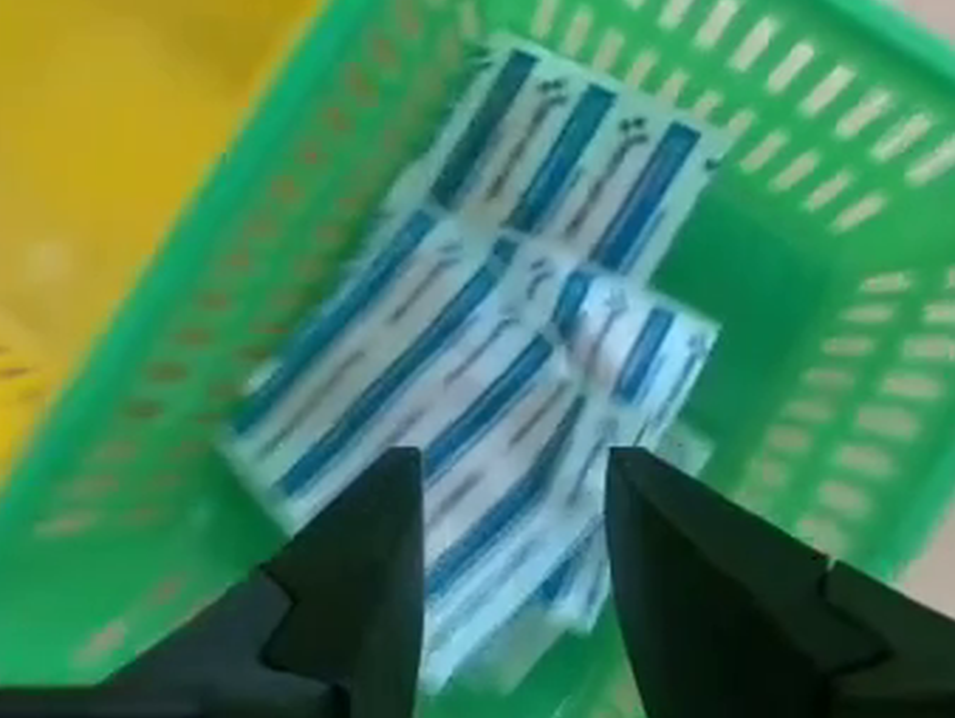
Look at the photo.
[INFO] the green basket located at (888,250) approach-axis distance ahead of gripper (inches): 2.9
[INFO] the green basket in-plane fingertip correction (inches): 2.8 right, 0.5 up
[INFO] the blue-striped paper packet located at (569,162) left or right of hand: right
[INFO] the blue-striped paper packet located at (569,162) forward separation from the gripper tips along the gripper's pointing direction (inches): 3.2
